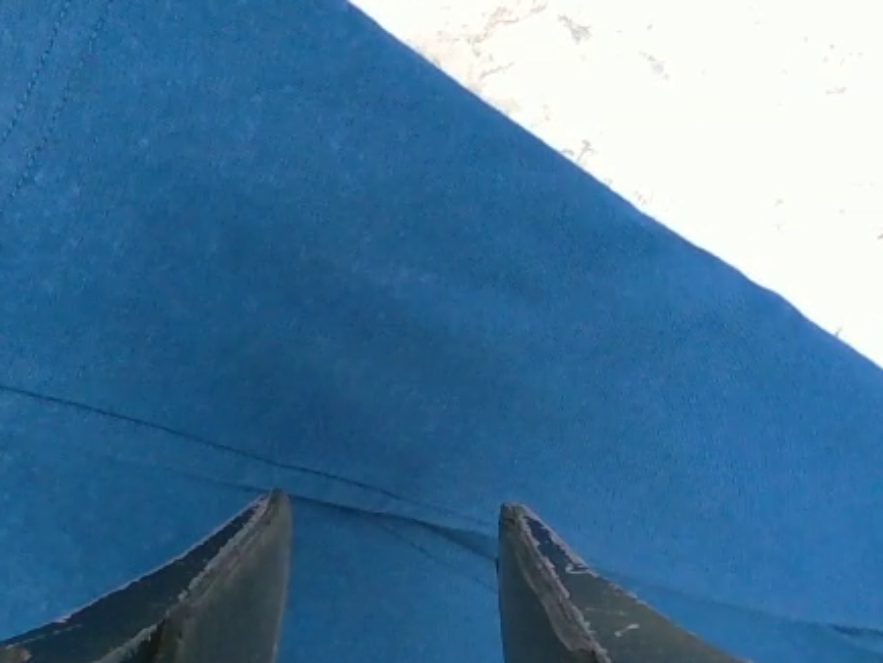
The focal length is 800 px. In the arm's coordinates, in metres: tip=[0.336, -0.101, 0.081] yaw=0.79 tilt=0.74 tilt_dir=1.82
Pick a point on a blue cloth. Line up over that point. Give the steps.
Blue cloth: pixel (167, 247)
Where the gripper would land: (298, 432)
Gap right in the image ≈ -0.029 m
Gap up in the image ≈ 0.048 m
Image right, in the arm's axes = (cos(yaw), sin(yaw)) = (cos(0.79), sin(0.79)) = (0.704, 0.710)
Image up, in the arm's axes = (-sin(yaw), cos(yaw)) = (-0.710, 0.704)
Move = gap right × image right + gap up × image up = -0.029 × (0.704, 0.710) + 0.048 × (-0.710, 0.704) = (-0.054, 0.013) m
Target = tip + move = (0.336, -0.101) + (-0.054, 0.013) = (0.282, -0.088) m
Length of the move = √((-0.054)² + 0.013²) = 0.056 m
Lined up already (within 0.02 m)? 0.056 ≥ 0.02, so no
